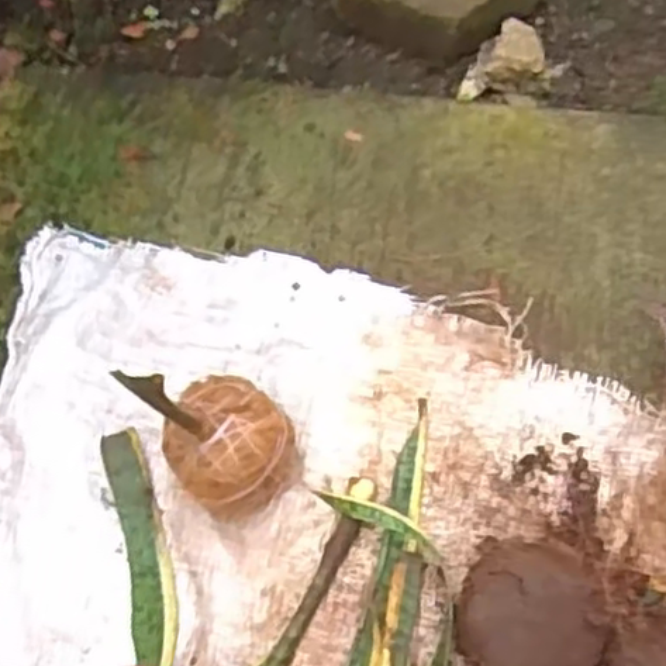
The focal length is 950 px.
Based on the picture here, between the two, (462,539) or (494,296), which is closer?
(462,539)

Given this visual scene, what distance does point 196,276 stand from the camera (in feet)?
2.61

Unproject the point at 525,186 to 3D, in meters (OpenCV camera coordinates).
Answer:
(0.165, -0.123, 0.813)

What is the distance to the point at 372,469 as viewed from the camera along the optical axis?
69.7 centimetres

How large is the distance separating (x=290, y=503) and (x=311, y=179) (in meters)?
0.29

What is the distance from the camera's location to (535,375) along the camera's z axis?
0.72m

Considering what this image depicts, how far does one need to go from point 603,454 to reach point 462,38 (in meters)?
0.42

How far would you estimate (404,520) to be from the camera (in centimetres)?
66.0

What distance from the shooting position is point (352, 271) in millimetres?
789

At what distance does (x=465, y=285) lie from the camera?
2.530ft

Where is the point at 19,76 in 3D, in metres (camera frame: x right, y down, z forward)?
(-0.288, -0.233, 0.932)

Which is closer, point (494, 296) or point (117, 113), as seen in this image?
point (494, 296)

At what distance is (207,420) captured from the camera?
2.074 ft

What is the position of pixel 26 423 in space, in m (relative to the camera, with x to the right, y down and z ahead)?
(-0.224, 0.068, 0.712)

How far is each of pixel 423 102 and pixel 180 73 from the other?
0.745ft

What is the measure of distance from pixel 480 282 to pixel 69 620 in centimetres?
40.5

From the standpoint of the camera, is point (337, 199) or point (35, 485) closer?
point (35, 485)

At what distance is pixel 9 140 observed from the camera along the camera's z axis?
881 millimetres

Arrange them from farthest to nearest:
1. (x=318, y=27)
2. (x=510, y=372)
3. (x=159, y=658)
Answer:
(x=318, y=27)
(x=510, y=372)
(x=159, y=658)

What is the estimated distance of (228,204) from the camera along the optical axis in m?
0.83

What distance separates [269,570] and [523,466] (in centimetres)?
20.1

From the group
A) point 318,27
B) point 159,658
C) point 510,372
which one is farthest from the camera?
point 318,27

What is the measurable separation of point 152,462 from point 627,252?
41.3 cm
